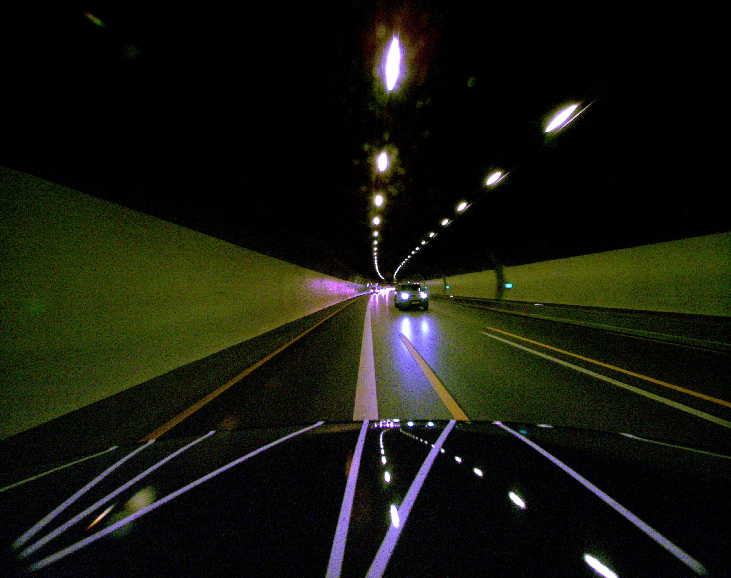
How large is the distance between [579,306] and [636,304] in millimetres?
3200

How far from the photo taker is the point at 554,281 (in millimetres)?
17584

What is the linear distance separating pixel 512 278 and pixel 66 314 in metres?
25.7

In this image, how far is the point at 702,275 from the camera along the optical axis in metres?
9.72

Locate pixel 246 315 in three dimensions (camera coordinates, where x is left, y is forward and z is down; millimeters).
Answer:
(4108, 8735, 787)

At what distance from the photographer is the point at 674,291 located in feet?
34.8

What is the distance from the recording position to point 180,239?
5505 mm

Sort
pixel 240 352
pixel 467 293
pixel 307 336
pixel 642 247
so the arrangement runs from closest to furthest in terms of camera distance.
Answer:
1. pixel 240 352
2. pixel 307 336
3. pixel 642 247
4. pixel 467 293

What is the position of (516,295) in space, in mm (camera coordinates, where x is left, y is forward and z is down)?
(-12839, 21980, 325)

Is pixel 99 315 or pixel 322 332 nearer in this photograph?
pixel 99 315

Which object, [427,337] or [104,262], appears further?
[427,337]

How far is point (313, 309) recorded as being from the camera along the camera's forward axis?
18.3 meters

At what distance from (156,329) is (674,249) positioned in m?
17.7

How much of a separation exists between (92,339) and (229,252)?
399cm

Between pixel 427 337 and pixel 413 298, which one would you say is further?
pixel 413 298

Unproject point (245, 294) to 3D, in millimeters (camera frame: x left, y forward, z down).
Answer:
(4164, 8813, 104)

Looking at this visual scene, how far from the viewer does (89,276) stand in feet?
12.7

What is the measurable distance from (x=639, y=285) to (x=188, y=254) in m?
17.9

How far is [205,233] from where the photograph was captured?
6.18 meters

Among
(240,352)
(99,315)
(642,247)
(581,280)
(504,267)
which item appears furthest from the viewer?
(504,267)

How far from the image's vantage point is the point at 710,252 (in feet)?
30.8

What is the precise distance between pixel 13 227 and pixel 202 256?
335 centimetres

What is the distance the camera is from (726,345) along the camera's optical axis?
17.0 feet
